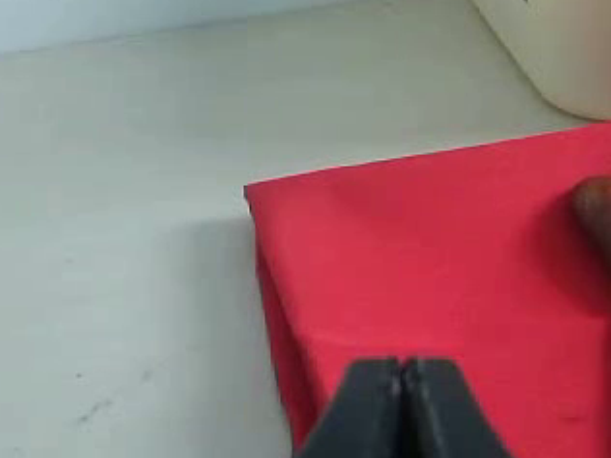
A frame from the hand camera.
How far is the surface at (165, 188) from where the picture was taken? Answer in a sentence.
Answer: Looking through the camera, the surface at (165, 188) is about 20.1 inches away.
From the camera's point of view, is the surface at (465, 85) or the surface at (592, 165) farther away? Answer in a sentence.
Answer: Of the surface at (592, 165) and the surface at (465, 85), the one farther from the camera is the surface at (465, 85).
Distance, the surface at (165, 188) to the surface at (360, 182)? Answer in a sentence.
Answer: A string stretched from the surface at (165, 188) to the surface at (360, 182) would measure 4.4 inches.
How far away from the viewer does the surface at (540, 41) sit? Answer in a sentence.
Answer: The surface at (540, 41) lies at roughly 20.6 inches from the camera.
What's the z-distance of the surface at (360, 182) from the camera? Answer in a sentence.
Answer: Along the camera's viewing axis, the surface at (360, 182) is 18.2 inches out.
